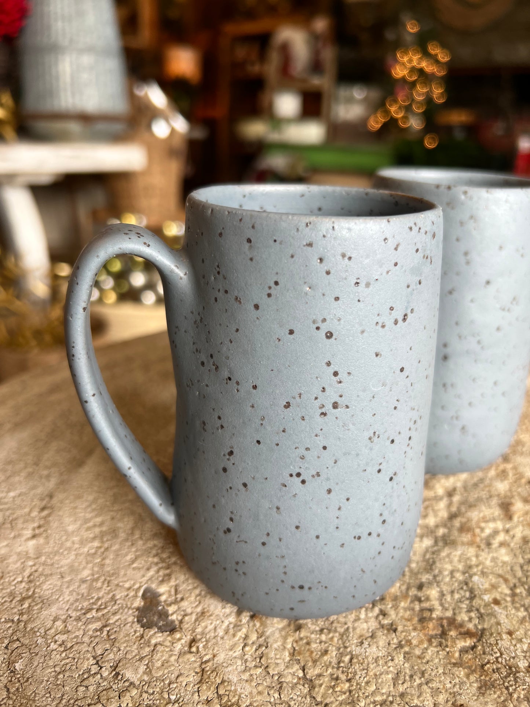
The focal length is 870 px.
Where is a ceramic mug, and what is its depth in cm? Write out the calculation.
Position in the image: (284, 387)
Opposite edges: (280, 189), (291, 616)
Apparent size = sqrt((291 - 280)**2 + (616 - 189)**2) = 427 px
Actual size ~ 13.5 cm
Distance = focal length * actual size / apparent size = 870 * 13.5 / 427 = 27.5 cm
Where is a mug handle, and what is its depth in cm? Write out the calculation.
Position in the image: (92, 372)
Opposite edges: (109, 228), (164, 523)
Apparent size = sqrt((164 - 109)**2 + (523 - 228)**2) = 300 px
Actual size ~ 9.5 cm
Distance = focal length * actual size / apparent size = 870 * 9.5 / 300 = 27.6 cm
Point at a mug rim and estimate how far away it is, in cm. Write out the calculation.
Position in the image: (313, 189)
Opposite edges: (188, 195), (438, 206)
Apparent size = sqrt((438 - 188)**2 + (206 - 195)**2) = 250 px
Actual size ~ 8.2 cm
Distance = focal length * actual size / apparent size = 870 * 8.2 / 250 = 28.5 cm
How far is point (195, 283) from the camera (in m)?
0.274
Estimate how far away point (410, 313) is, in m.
0.272
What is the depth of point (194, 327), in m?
0.276
